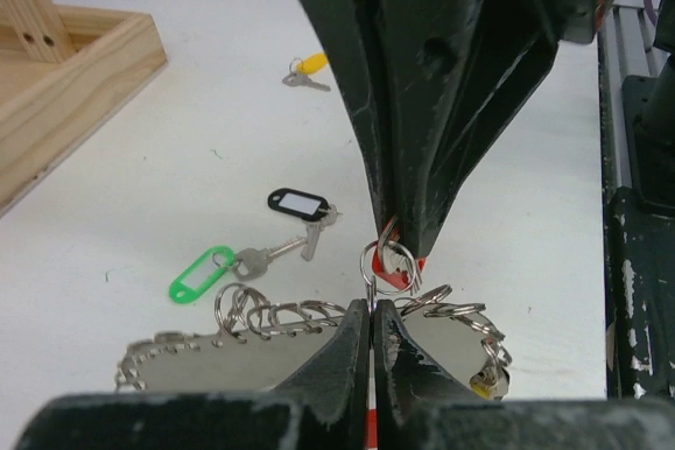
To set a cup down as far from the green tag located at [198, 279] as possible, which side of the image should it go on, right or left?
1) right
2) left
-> 1) right
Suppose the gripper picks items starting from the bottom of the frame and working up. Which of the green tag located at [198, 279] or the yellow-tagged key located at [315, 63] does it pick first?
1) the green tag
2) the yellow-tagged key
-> 1) the green tag
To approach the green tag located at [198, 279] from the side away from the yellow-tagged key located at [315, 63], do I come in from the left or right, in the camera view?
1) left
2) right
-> 1) left
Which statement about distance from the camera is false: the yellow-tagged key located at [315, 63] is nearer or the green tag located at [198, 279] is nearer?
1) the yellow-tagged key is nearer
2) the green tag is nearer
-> 1) the yellow-tagged key is nearer
